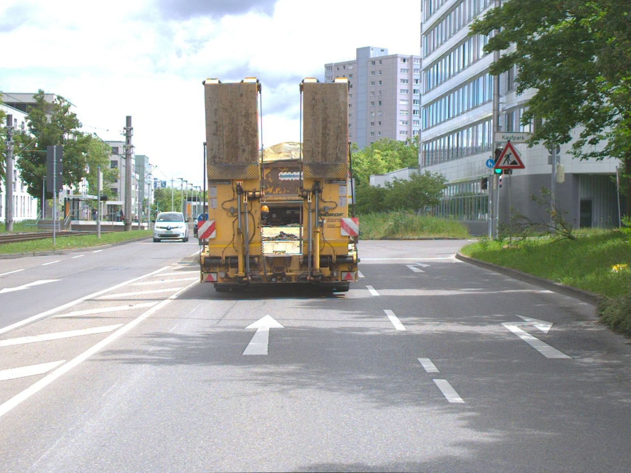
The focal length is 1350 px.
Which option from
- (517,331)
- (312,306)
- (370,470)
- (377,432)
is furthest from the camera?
(312,306)

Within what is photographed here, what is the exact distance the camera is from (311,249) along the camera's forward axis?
21.3m

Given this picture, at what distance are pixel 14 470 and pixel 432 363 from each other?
19.1 ft

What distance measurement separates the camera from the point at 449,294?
2155cm

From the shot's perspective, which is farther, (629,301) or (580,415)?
(629,301)

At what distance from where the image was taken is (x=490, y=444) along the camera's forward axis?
28.3ft

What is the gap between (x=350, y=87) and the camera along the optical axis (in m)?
20.9

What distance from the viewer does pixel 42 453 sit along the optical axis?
8.18 metres

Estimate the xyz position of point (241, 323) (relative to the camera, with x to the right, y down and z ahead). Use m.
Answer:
(-0.91, 1.07, 16.76)

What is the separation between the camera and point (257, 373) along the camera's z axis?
11.8m

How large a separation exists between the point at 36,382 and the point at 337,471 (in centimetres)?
418

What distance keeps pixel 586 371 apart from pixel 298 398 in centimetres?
327

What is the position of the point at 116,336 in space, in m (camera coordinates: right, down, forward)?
(-2.21, 1.10, 14.96)

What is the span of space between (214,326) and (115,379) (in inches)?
191

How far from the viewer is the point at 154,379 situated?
37.6 feet

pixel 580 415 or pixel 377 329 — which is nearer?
pixel 580 415

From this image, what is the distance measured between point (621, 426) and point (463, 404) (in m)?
1.30

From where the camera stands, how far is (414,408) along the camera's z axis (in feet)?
33.5

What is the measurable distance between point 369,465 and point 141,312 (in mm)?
10409

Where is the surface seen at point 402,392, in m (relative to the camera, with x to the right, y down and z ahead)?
(0.70, 1.25, 10.87)

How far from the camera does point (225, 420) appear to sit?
9.45 metres

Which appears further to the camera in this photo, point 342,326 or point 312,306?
point 312,306

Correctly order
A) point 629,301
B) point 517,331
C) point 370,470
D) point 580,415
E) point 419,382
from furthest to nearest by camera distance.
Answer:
point 629,301, point 517,331, point 419,382, point 580,415, point 370,470
